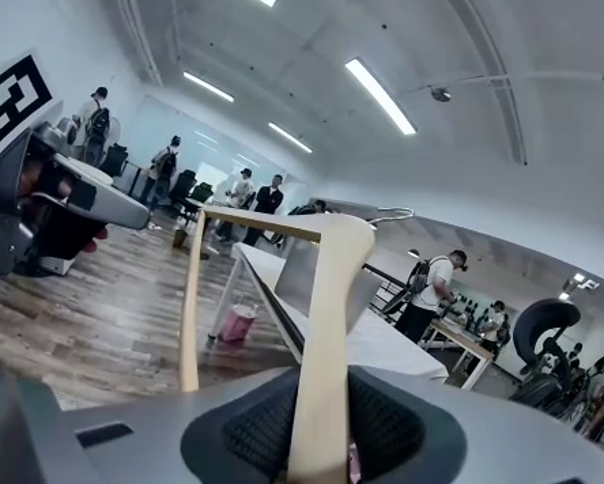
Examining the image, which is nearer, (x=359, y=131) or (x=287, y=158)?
(x=359, y=131)

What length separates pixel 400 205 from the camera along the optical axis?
13.161 feet

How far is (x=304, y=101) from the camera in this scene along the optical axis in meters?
4.97

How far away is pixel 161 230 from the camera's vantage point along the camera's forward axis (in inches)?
143.38

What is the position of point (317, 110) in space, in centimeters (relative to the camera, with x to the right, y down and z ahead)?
(35.6, -355.3, 510.7)

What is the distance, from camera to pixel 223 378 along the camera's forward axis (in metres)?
1.22

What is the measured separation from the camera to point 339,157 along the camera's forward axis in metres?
6.77

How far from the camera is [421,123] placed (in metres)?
3.33

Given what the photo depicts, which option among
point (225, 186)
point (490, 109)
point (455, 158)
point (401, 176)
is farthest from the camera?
point (225, 186)

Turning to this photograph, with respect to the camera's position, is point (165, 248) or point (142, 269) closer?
point (142, 269)

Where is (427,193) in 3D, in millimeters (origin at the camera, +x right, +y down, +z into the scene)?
(2426, -995, 3548)

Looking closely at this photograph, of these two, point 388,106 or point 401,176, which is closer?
point 388,106

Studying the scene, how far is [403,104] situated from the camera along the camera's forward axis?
318.7 centimetres

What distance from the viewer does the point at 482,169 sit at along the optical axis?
2.72m

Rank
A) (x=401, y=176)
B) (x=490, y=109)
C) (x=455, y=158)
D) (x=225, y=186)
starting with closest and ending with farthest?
(x=490, y=109) < (x=455, y=158) < (x=401, y=176) < (x=225, y=186)

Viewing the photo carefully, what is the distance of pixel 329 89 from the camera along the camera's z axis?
4.02 metres

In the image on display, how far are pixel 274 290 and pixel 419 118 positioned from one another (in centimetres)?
420.8

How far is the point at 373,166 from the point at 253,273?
5.10m

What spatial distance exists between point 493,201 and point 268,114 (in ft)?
20.43

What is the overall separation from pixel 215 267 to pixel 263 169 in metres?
4.16

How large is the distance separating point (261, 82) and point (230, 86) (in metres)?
1.20

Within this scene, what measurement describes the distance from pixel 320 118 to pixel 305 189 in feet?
7.80

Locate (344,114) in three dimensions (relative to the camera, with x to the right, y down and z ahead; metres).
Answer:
(0.991, -3.170, 4.641)
